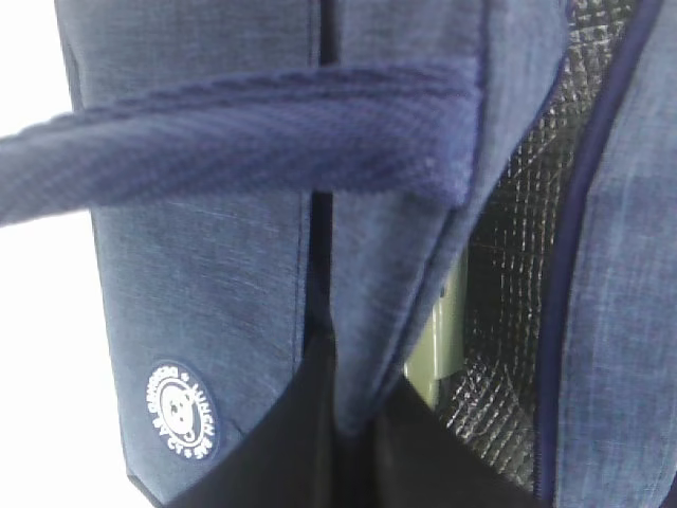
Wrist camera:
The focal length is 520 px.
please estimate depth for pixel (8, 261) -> Around 0.217 metres.
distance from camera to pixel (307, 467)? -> Around 0.070 metres.
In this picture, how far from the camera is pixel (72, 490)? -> Around 0.246 metres.
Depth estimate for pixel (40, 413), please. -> Around 0.233 metres.
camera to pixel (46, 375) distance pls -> Around 0.232 metres.
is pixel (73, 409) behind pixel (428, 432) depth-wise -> Yes.
